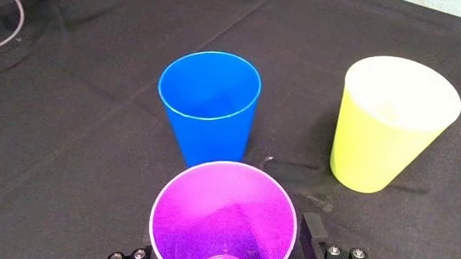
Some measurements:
Q: Along whichever side is longest, how long is the yellow-green cup @ x=399, y=103 (centimeters)? Return JSON.
A: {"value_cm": 9.0}
Q: need width of the yellow-green cup @ x=399, y=103
(Unit: centimeters) Return JSON.
A: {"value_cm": 6.1}
Q: Please report the distance between the lens and the yellow-green cup @ x=399, y=103. (Unit: centimeters) Return JSON.
A: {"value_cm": 22.3}
